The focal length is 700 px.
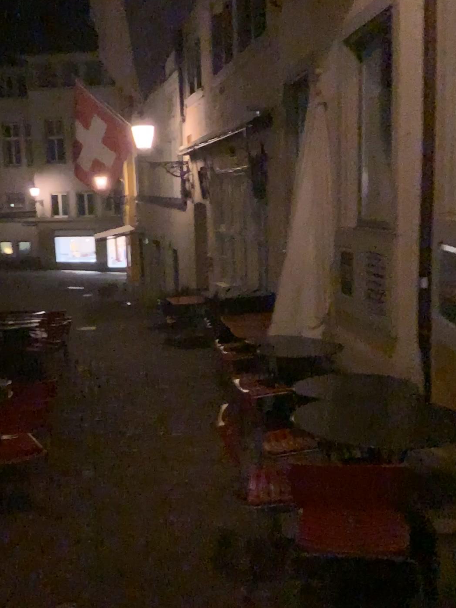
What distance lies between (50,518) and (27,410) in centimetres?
67

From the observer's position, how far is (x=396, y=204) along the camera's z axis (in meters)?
4.87

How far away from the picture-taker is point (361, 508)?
8.32 ft

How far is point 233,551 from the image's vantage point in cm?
355

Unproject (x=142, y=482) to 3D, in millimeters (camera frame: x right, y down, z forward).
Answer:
(-582, 1203, 4743)

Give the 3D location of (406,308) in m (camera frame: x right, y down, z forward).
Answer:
(1.23, 0.03, 4.80)

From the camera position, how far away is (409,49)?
4.57 meters

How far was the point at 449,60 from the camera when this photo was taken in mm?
3792

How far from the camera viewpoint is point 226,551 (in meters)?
3.57

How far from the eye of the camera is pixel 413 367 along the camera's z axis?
15.7 feet

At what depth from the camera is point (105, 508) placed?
431 cm

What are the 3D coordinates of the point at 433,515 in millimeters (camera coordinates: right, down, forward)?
(840, 864, 2876)

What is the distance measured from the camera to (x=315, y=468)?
8.40 feet
